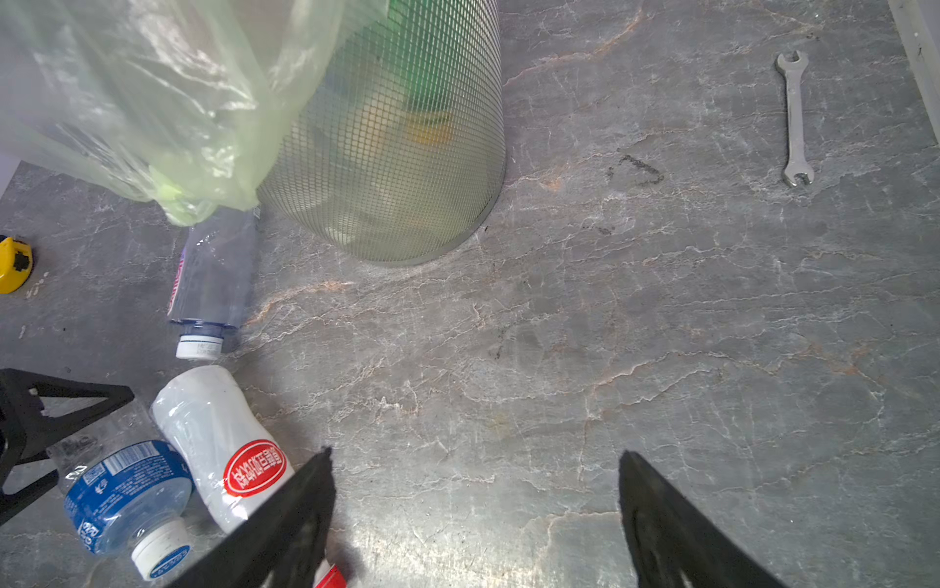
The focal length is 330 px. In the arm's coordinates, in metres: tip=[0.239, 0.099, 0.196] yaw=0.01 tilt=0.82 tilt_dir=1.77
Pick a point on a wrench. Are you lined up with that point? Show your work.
Wrench: pixel (791, 68)
Going straight down, the gripper lands at: (517, 429)
Offset right in the image ≈ 0.272 m
Offset up in the image ≈ 0.296 m
Image right, in the arm's axes = (cos(yaw), sin(yaw)) = (cos(0.01), sin(0.01)) = (1.000, 0.010)
Image up, in the arm's axes = (-sin(yaw), cos(yaw)) = (-0.010, 1.000)
Move = offset right × image right + offset up × image up = 0.272 × (1.000, 0.010) + 0.296 × (-0.010, 1.000) = (0.269, 0.299) m
New position = tip + move = (0.239, 0.099) + (0.269, 0.299) = (0.508, 0.398) m
Length of the move = √(0.269² + 0.299²) = 0.402 m
Lined up (within 0.02 m)? 0.402 ≥ 0.02, so no
